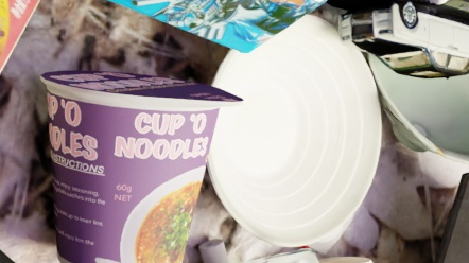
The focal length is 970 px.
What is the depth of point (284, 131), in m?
0.725
